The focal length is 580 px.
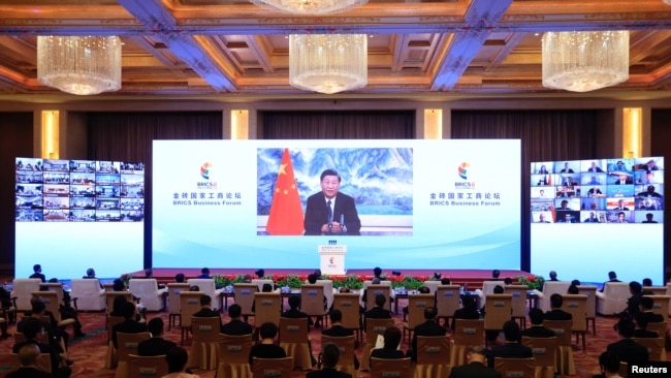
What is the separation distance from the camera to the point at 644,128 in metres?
14.6

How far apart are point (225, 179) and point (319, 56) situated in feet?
19.4

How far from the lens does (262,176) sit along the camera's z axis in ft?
46.8

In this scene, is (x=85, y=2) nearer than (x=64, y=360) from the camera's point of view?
No

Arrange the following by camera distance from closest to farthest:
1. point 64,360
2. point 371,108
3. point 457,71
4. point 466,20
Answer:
point 64,360 < point 466,20 < point 457,71 < point 371,108

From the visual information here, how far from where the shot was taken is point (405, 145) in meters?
14.1

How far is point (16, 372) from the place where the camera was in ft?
13.6

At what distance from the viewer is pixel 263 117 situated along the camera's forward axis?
16203 mm

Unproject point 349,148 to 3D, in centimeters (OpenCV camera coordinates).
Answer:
(34, -100, 1419)

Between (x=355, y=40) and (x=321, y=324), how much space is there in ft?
15.3

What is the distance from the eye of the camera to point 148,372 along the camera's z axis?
5.02 m

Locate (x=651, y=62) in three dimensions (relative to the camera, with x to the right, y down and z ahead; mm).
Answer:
(7084, -2831, 12969)

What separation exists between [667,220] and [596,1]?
31.6 ft

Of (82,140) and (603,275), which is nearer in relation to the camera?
(603,275)

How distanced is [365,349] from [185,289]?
11.7 feet

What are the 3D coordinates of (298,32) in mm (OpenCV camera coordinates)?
(-595, -2540, 9406)

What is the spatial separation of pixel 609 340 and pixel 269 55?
878cm

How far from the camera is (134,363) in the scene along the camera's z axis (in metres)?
5.01

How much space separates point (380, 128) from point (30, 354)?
12.9m

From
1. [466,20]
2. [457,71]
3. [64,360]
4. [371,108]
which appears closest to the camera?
[64,360]

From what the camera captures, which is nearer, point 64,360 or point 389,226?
point 64,360

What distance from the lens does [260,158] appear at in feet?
46.8

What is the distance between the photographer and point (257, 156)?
14242 mm
